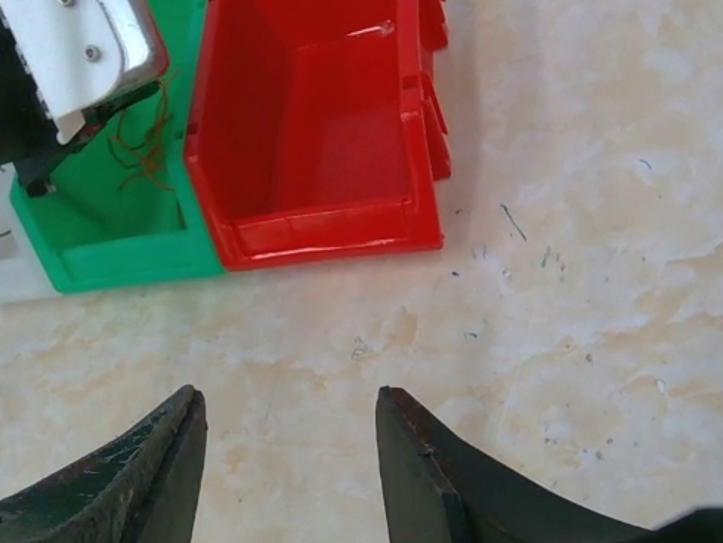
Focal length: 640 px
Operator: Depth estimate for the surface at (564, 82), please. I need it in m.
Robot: roughly 0.355 m
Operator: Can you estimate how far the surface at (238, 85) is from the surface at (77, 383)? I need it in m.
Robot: roughly 0.210 m
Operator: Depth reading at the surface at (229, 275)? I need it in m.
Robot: roughly 0.381 m
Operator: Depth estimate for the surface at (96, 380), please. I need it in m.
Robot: roughly 0.385 m
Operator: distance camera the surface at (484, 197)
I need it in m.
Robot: roughly 0.344 m
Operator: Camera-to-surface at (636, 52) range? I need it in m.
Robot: roughly 0.347 m
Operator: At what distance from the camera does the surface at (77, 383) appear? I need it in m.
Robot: roughly 0.390 m
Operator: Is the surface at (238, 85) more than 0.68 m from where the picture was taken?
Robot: nope
